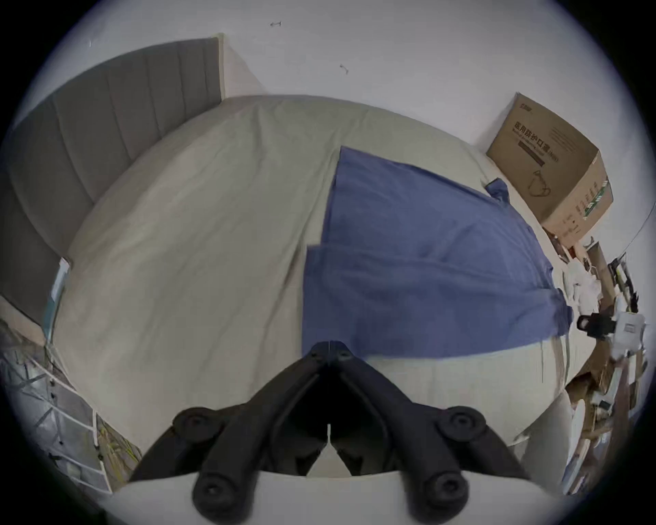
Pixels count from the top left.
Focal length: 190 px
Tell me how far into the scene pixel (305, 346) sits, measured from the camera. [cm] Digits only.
16.7
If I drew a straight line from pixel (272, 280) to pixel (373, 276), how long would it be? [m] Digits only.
0.111
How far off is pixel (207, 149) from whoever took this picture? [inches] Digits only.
12.7
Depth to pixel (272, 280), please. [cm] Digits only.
19.7
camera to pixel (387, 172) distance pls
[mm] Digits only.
337
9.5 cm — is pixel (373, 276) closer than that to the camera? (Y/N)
N
